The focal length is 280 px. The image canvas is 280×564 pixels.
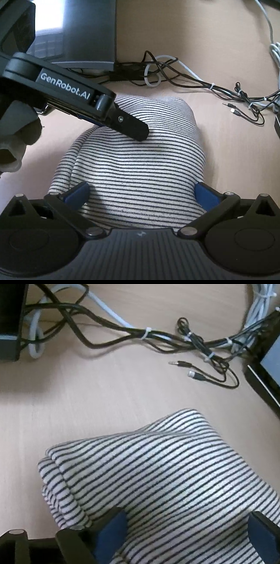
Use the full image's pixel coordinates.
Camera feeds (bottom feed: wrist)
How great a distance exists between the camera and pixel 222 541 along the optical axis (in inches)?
5.48

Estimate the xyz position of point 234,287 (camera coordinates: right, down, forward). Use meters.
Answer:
(0.146, -0.230, 0.413)

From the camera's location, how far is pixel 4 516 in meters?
0.19

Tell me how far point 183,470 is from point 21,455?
0.14 meters

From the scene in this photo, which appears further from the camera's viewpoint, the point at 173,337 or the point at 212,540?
the point at 173,337

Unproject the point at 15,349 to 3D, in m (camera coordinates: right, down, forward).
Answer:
(-0.080, -0.048, 0.164)

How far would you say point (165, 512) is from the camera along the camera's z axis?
0.14 metres

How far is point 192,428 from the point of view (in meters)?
0.19

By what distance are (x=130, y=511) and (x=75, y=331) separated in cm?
21.5

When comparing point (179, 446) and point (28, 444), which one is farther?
point (28, 444)

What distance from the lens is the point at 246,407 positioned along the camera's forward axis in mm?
399

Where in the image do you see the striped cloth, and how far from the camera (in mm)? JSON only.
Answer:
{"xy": [163, 486], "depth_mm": 152}

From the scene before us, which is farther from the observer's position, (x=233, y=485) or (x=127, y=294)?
(x=127, y=294)

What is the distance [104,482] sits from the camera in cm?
14.9

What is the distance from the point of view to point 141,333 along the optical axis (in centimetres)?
38.8

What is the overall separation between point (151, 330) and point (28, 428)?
0.24 metres

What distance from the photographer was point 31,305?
25.9 cm

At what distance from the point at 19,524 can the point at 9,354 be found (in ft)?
0.38
